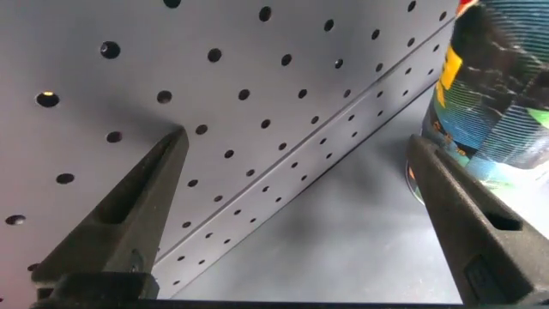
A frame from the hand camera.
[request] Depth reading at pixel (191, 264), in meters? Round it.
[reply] About 0.21 m.
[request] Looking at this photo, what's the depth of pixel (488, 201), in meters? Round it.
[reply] About 0.09 m.
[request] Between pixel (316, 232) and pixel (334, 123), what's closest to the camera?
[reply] Pixel (334, 123).
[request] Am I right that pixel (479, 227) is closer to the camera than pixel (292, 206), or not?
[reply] Yes.
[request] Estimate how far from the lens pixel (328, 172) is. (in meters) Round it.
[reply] About 0.23 m.
